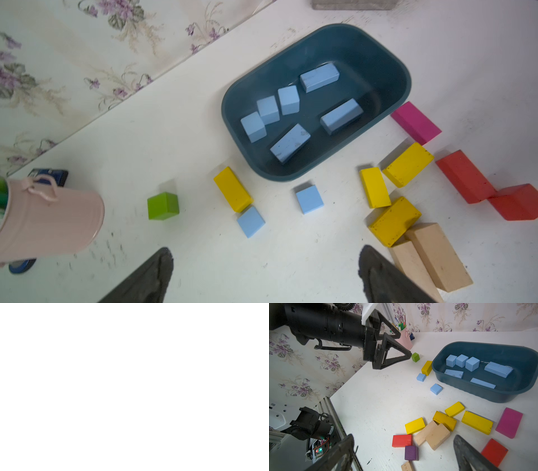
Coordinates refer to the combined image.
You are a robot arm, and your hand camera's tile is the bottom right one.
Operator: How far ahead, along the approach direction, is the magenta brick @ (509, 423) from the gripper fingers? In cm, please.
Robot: 10.0 cm
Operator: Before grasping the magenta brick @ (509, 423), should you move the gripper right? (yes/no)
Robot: Yes
